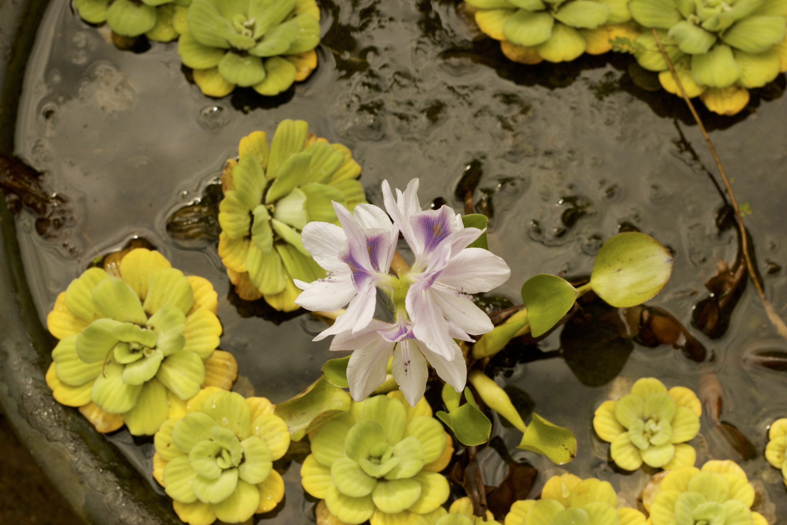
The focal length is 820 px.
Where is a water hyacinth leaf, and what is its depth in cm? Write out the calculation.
Pixel: (630, 269)
Edges: (595, 290), (666, 250)
Apparent size = √((666 − 595)² + (290 − 250)²) = 81 px
Actual size ≈ 4.4 cm
Distance = focal length × actual size / apparent size = 820 × 4.4 / 81 = 44.5 cm
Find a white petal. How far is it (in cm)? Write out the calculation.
Pixel: (428, 321)
Edges: (410, 286), (448, 357)
Apparent size = √((448 − 410)² + (357 − 286)²) = 81 px
Actual size ≈ 3.5 cm
Distance = focal length × actual size / apparent size = 820 × 3.5 / 81 = 35.4 cm
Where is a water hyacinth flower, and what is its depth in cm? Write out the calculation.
Pixel: (408, 292)
Edges: (370, 205), (457, 391)
Apparent size = √((457 − 370)² + (391 − 205)²) = 205 px
Actual size ≈ 9.0 cm
Distance = focal length × actual size / apparent size = 820 × 9.0 / 205 = 36.0 cm
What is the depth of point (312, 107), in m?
0.539
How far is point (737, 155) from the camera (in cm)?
53.4
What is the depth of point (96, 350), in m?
0.468
